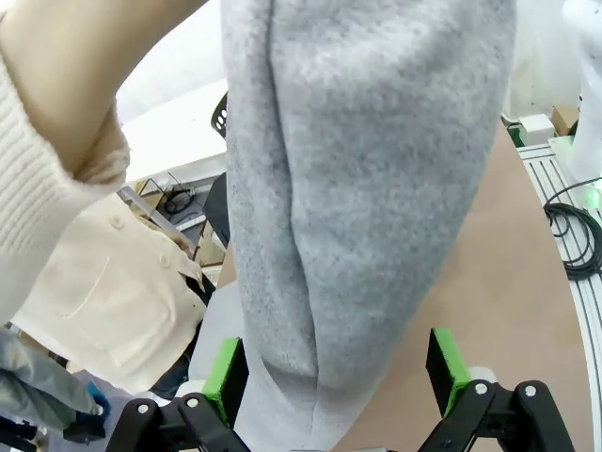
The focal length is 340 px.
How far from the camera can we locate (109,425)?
1493 mm

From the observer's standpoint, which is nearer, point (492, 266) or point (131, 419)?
point (131, 419)

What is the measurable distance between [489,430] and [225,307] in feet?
1.720

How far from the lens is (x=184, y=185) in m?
2.197

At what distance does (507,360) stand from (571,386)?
0.330 feet

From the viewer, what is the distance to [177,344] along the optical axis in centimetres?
58.1

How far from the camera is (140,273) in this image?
522mm

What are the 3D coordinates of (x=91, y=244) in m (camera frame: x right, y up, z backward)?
(-0.314, -0.022, -0.449)

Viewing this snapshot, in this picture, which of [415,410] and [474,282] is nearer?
[415,410]

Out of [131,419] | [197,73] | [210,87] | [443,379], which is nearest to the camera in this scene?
[131,419]

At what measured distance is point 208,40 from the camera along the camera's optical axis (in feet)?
5.117

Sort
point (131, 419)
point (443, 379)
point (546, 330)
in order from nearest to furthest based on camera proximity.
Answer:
1. point (131, 419)
2. point (443, 379)
3. point (546, 330)

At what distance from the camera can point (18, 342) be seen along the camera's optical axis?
1245 mm

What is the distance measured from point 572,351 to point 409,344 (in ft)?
0.751

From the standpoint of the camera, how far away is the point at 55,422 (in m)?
1.374

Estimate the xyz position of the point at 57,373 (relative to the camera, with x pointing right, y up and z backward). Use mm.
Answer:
(-1304, -776, -1391)

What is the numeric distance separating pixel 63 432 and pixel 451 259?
2194 mm

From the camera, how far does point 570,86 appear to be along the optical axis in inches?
53.05

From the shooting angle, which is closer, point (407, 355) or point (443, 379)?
point (443, 379)

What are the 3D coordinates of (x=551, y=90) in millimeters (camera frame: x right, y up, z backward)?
(1419, 779, -1415)

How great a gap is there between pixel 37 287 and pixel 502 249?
0.673m

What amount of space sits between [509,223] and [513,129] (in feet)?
4.204

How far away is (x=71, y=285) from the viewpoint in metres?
0.413
